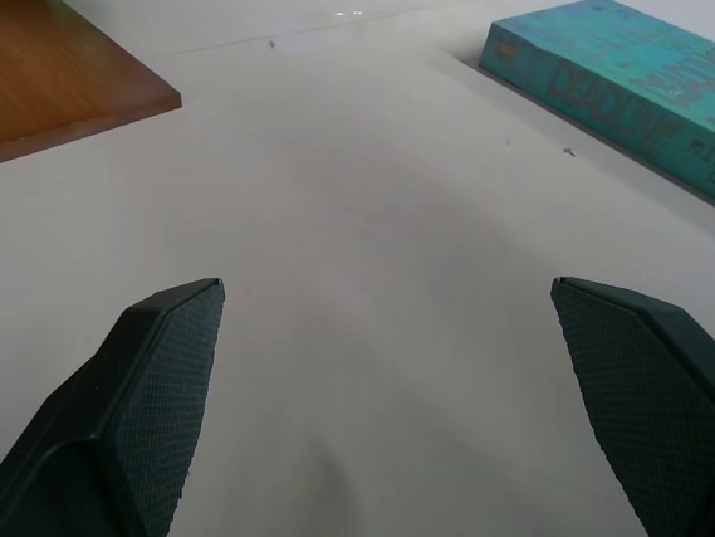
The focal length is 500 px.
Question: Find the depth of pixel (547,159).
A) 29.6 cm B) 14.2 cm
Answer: A

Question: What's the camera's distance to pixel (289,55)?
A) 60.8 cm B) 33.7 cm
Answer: B

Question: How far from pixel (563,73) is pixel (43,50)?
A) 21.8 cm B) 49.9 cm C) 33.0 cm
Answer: C

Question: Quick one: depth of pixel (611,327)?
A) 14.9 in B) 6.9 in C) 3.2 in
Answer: C

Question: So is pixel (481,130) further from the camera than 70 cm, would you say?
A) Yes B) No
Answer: B

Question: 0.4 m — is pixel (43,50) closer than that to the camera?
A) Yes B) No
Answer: A

